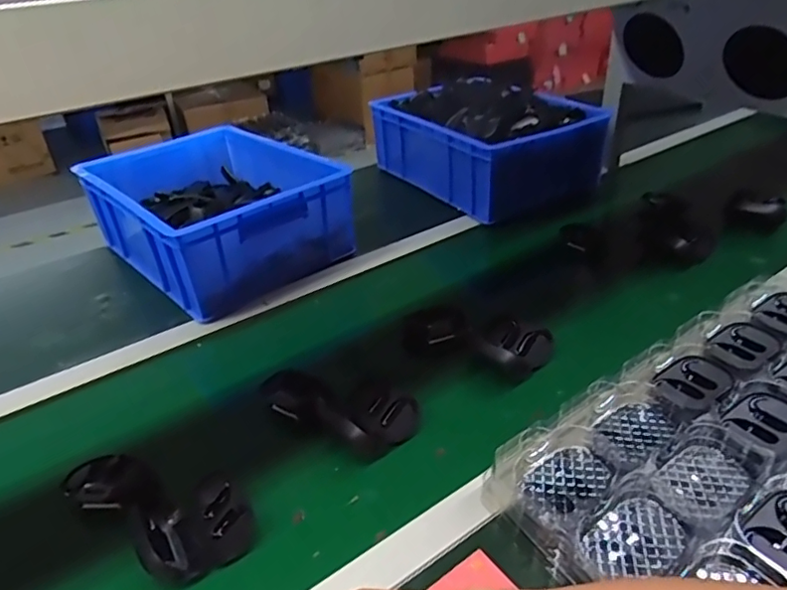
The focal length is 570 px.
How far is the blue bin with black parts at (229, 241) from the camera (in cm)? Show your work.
Edges: (103, 237), (351, 171)
Physical size ≈ 43.4 cm
Apparent size = √((351 − 103)² + (237 − 171)²) = 257 px
Depth = focal length × physical size ÷ apparent size = 570 × 43.4 ÷ 257 = 96.3 cm
